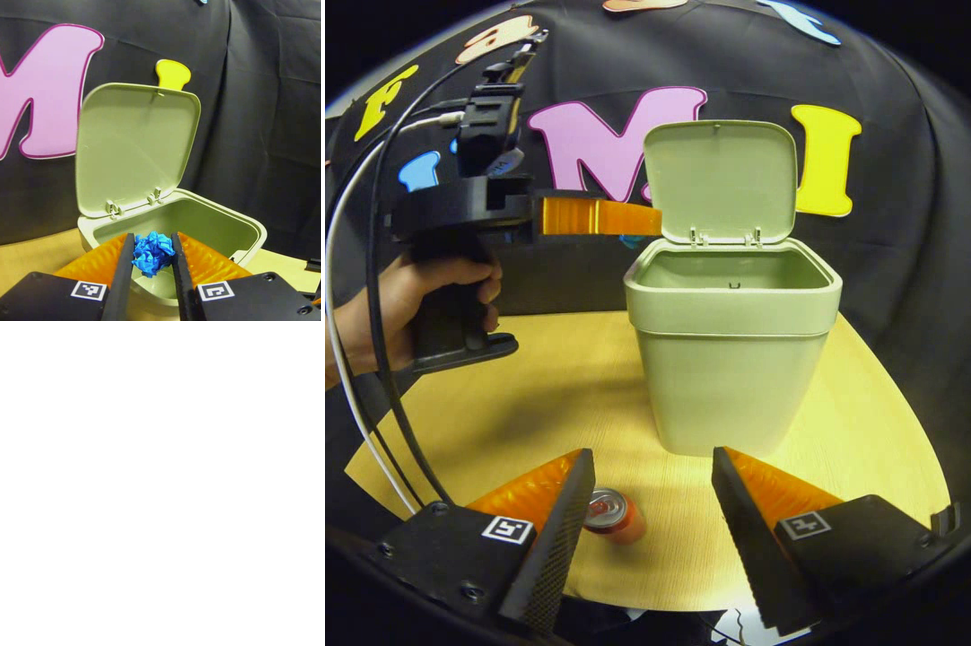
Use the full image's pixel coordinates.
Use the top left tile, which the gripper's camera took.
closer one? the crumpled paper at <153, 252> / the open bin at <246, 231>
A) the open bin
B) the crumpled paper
B

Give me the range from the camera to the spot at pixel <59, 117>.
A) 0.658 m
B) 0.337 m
B

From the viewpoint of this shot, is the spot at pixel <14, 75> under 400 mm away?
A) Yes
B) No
A

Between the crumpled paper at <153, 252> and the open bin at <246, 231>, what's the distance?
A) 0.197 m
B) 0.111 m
A

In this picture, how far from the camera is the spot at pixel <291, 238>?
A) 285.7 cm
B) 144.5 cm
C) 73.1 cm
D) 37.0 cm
C

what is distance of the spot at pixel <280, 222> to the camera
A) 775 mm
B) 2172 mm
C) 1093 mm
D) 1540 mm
A

